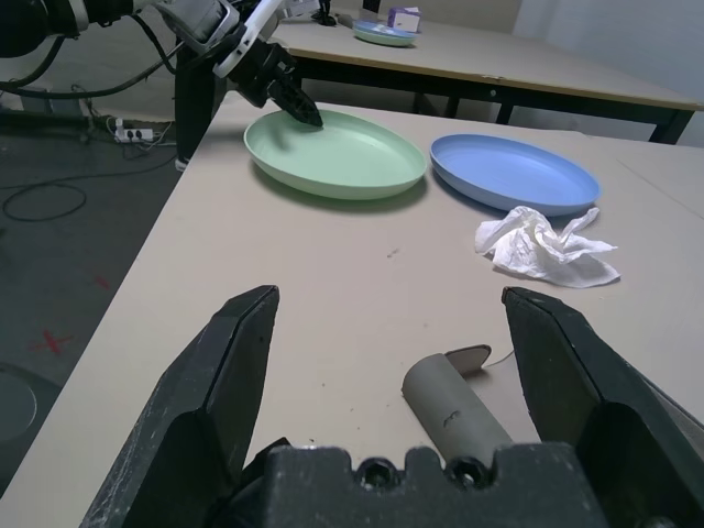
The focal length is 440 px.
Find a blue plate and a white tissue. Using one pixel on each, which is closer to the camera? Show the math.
Blue plate: pixel (502, 173), depth ≈ 51.7 cm
White tissue: pixel (521, 242), depth ≈ 35.5 cm
Compare the depths: 35.5 < 51.7
Closer: white tissue
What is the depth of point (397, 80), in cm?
109.2
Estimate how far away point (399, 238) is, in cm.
36.9
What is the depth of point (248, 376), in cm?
9.8
